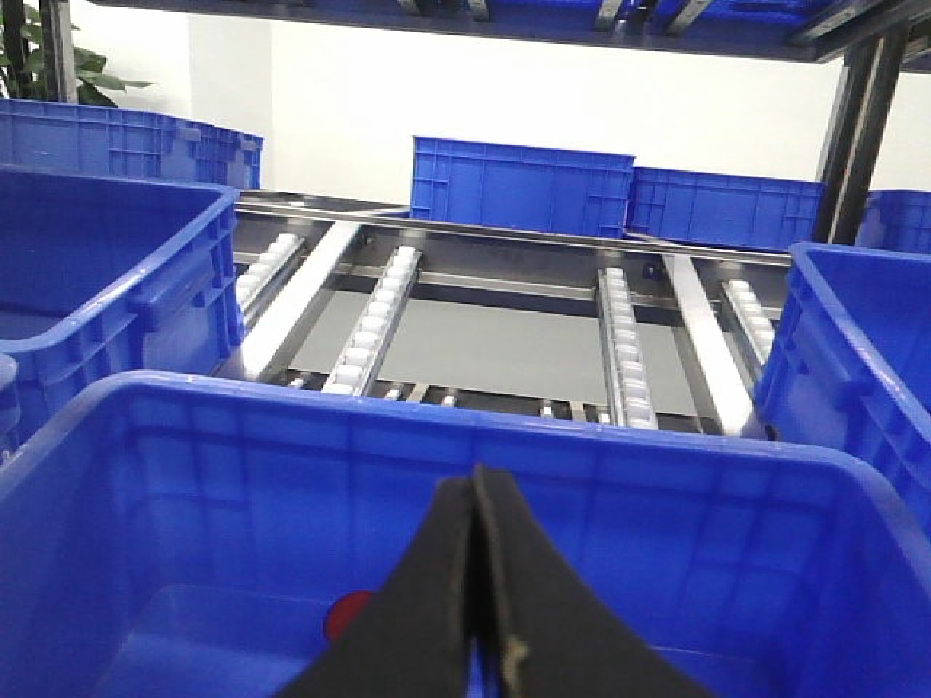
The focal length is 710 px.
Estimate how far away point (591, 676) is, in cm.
6.4
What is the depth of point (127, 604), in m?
0.429
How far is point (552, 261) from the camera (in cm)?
97.8
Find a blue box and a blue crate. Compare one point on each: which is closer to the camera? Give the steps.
Blue box: pixel (131, 277), depth: about 50.0 cm
Blue crate: pixel (544, 189), depth: about 124.7 cm
Compare the depths: 50.0 < 124.7
Answer: blue box
